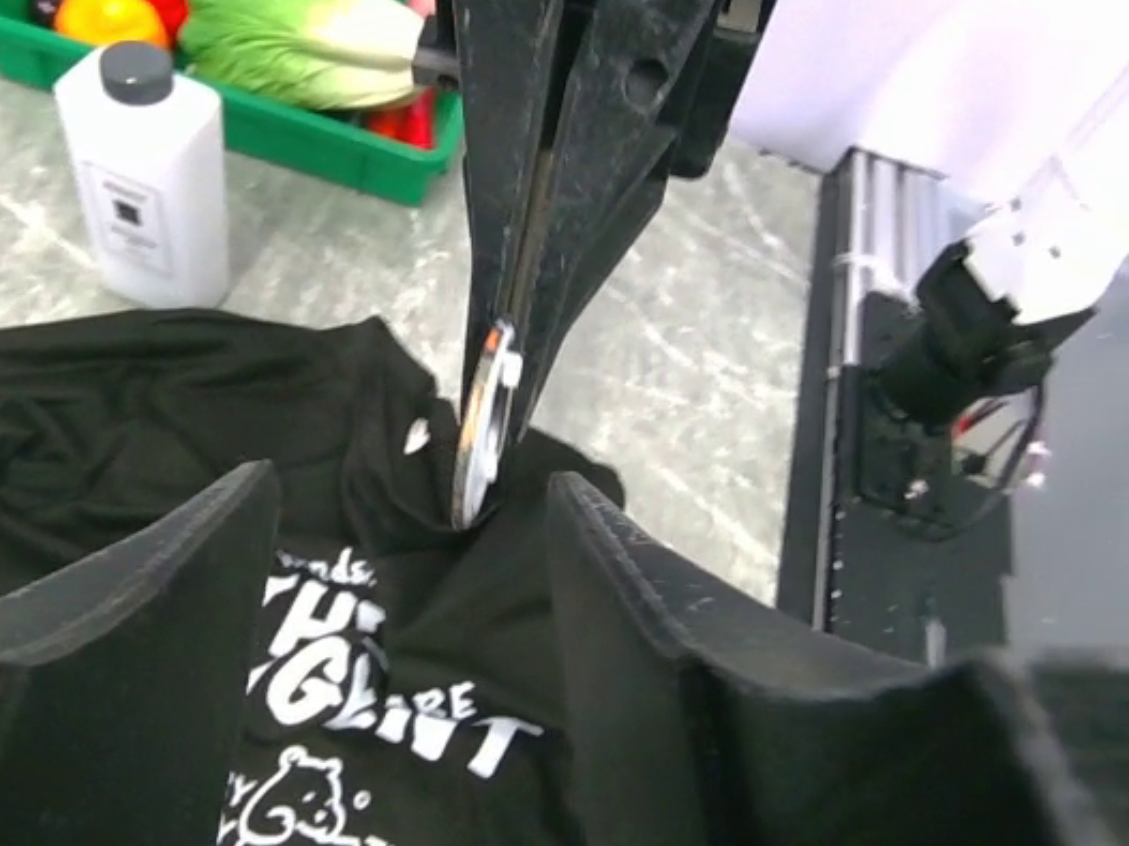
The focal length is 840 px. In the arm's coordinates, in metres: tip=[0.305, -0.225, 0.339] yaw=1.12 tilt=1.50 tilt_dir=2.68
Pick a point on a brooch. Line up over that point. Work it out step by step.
Brooch: at (489, 416)
Going straight down, the gripper lands at: (338, 794)
Gap right in the picture ≈ 0.015 m
Gap up in the picture ≈ 0.019 m
Picture right, in the arm's axes = (cos(yaw), sin(yaw)) = (cos(1.12), sin(1.12)) = (0.436, 0.900)
Picture up, in the arm's axes = (-sin(yaw), cos(yaw)) = (-0.900, 0.436)
Move = gap right × picture right + gap up × picture up = 0.015 × (0.436, 0.900) + 0.019 × (-0.900, 0.436) = (-0.011, 0.022) m
New position = tip + move = (0.305, -0.225) + (-0.011, 0.022) = (0.294, -0.203) m
Length of the move = √((-0.011)² + 0.022²) = 0.025 m
Lined up already (within 0.02 m)? 0.025 ≥ 0.02, so no
